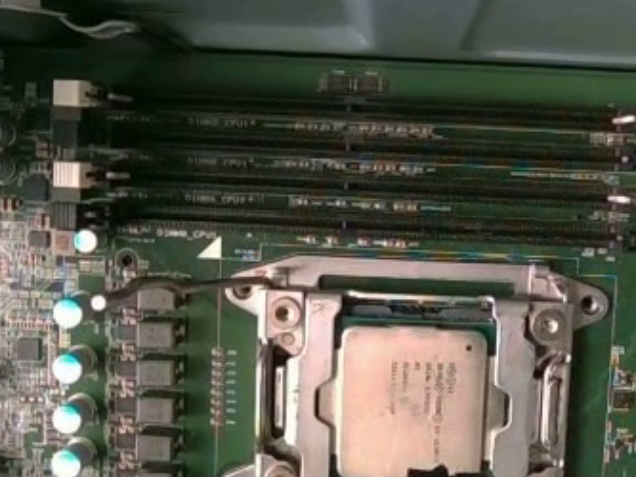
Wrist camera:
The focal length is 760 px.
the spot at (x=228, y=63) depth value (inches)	8
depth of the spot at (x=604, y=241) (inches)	8
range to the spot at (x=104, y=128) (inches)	8
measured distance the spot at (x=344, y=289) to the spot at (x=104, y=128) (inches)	3
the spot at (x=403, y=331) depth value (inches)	8
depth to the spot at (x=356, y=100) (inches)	8
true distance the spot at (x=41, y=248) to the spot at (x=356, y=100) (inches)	4
